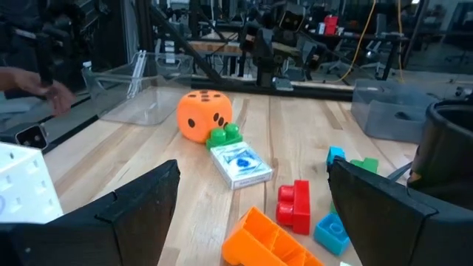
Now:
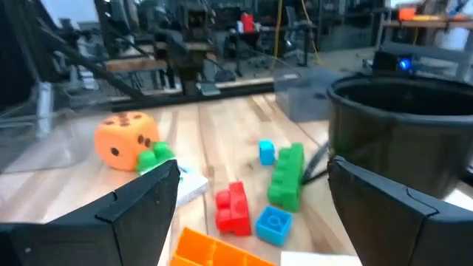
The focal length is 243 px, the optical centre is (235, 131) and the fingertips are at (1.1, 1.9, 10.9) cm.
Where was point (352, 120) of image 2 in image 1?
[453, 148]
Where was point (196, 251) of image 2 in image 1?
[260, 232]
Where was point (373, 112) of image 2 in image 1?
out of view
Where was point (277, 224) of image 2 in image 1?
[339, 232]
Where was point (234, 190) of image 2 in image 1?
[299, 187]
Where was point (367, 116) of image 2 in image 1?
out of view
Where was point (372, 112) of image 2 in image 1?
out of view
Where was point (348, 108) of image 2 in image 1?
[454, 134]
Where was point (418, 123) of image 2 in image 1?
out of view
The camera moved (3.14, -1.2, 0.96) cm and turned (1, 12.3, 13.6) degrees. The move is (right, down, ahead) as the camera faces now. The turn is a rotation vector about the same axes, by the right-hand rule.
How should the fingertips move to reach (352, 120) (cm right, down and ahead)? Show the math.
Same point in image 1: (453, 148)
Lens distortion: small, but the parallax is too slight for a reliable depth
Depth ≈ 26.6 cm
Right of the camera = (x - centre x) · depth / focal length = (352 - 235) · 26.6 / 243 = 12.8 cm
Down from the camera = (y - centre y) · depth / focal length = (120 - 131) · 26.6 / 243 = -1.2 cm
From the fingertips = (right, down, depth) - fingertips = (12.8, -1.2, 26.6) - (1.1, 1.9, 10.9) = (11.7, -3.1, 15.7) cm
Between the fingers? no
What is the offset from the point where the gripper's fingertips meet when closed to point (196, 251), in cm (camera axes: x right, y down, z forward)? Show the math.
Same point in image 1: (260, 232)
Lens distortion: small
With the camera's turn undone = (260, 232) rotated by (-1, -12.3, -13.6) degrees = (232, 233)
Shift in x = 232 - 196 = 36 px
Pixels from centre = 232 - 235 = -3 px
Depth = (focal length · move right - pixels from centre · move ahead) / shift = (243 · 3.14 - (-3) · 0.96) / 36 = (763.02 - (-2.88)) / 36 = 765.9 / 36 = 21.3 cm
Right of the camera ≈ -3.5 cm
Down from the camera ≈ 10.7 cm
From the fingertips = (right, down, depth) - fingertips = (-3.5, 10.7, 21.3) - (1.1, 1.9, 10.9) = (-4.6, 8.8, 10.4) cm
Between the fingers? no
